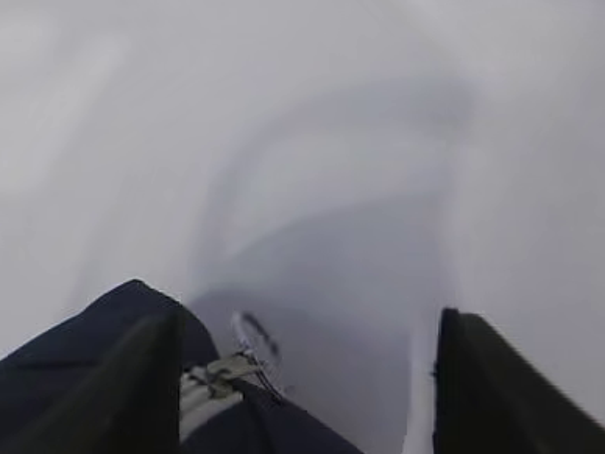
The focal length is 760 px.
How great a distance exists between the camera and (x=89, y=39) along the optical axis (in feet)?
1.200

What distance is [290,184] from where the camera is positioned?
327 millimetres

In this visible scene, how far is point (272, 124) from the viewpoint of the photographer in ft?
1.094

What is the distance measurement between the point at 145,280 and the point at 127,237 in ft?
0.071

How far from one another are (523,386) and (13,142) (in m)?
0.326

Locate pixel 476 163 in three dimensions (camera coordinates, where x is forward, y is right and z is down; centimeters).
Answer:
(31.1, 7.1, -2.6)

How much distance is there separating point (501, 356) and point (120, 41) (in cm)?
30.0

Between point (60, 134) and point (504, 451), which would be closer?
point (504, 451)

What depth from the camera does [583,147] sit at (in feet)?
0.998

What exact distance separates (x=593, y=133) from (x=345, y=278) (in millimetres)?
115

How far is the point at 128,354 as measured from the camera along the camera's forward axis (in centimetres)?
10.3

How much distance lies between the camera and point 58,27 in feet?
1.219

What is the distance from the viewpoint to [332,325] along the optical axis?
1.035 feet

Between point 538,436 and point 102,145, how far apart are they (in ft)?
0.996

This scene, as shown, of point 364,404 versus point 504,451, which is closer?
point 504,451

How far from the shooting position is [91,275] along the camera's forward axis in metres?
0.348

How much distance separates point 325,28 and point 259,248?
3.99 inches

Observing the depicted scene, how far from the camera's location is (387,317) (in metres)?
0.310

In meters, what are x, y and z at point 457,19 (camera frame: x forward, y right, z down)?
(0.324, 0.066, -0.089)

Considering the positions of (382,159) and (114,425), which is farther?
(382,159)

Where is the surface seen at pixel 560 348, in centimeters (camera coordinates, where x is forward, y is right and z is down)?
(29.3, 9.8, 4.6)
